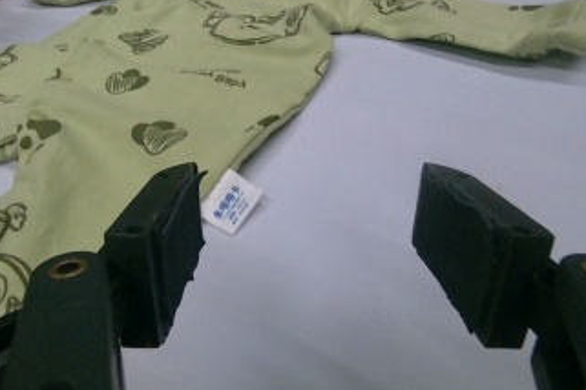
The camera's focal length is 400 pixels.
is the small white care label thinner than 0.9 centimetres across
nope
